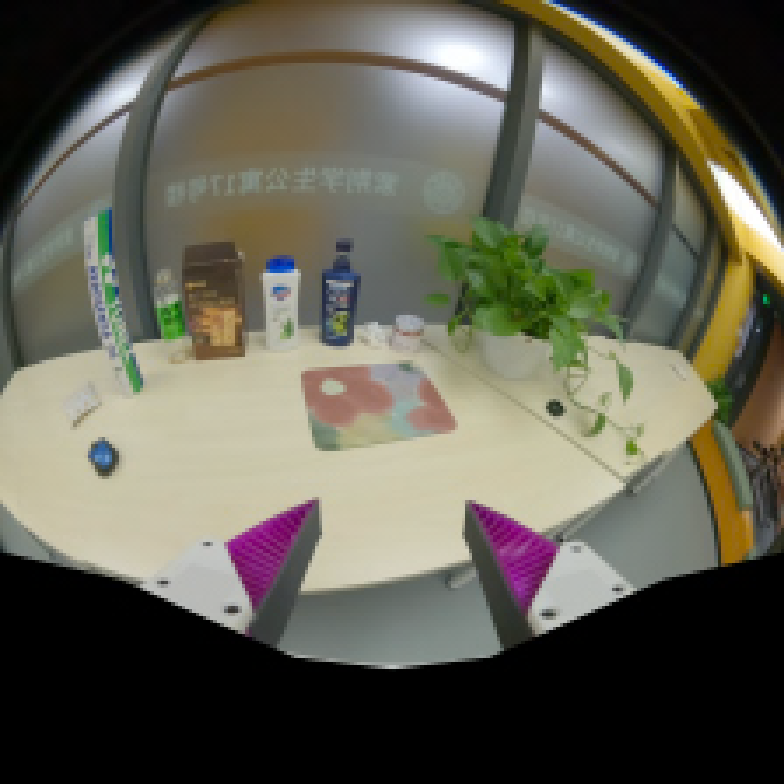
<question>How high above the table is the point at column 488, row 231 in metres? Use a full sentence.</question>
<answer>Measured up from the table, the point at column 488, row 231 is at 0.314 m.</answer>
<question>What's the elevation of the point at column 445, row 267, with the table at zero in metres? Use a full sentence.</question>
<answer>The point at column 445, row 267 is 0.209 m above the table.</answer>
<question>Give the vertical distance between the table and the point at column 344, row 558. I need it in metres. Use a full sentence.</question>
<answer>The point at column 344, row 558 is 0.000 m above the table.</answer>
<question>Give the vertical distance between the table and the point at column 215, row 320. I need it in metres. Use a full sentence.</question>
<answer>The point at column 215, row 320 is 0.096 m above the table.</answer>
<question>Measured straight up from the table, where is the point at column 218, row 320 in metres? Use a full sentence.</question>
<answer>The point at column 218, row 320 is 0.095 m above the table.</answer>
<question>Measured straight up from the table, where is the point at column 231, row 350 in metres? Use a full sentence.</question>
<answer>The point at column 231, row 350 is 0.020 m above the table.</answer>
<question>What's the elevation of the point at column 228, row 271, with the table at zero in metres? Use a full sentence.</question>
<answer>Relative to the table, the height of the point at column 228, row 271 is 0.198 m.</answer>
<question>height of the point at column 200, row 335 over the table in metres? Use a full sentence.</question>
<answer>Relative to the table, the height of the point at column 200, row 335 is 0.064 m.</answer>
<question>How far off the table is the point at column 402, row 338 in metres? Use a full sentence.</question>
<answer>Relative to the table, the height of the point at column 402, row 338 is 0.041 m.</answer>
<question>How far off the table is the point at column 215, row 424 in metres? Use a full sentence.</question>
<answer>Relative to the table, the height of the point at column 215, row 424 is 0.000 m.</answer>
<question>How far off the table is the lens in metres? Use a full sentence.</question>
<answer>The lens's height over the table is 0.378 m.</answer>
